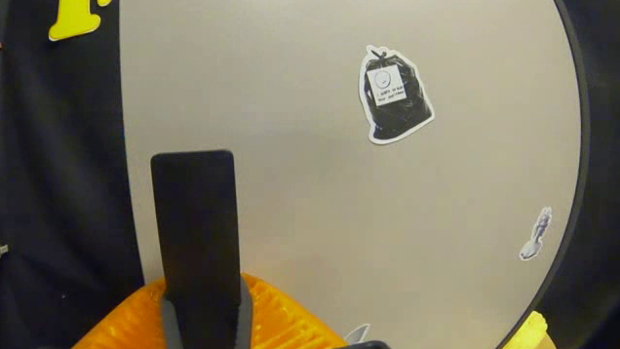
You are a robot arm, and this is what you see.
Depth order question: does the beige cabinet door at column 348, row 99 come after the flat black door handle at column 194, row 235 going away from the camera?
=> Yes.
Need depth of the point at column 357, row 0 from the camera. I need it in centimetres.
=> Roughly 14.6 centimetres.
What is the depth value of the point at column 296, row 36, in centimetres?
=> Roughly 14.5 centimetres.
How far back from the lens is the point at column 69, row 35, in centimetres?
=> Roughly 50.6 centimetres.
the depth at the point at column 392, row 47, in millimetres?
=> Roughly 154 millimetres.
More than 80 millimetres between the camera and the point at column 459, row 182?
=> Yes.
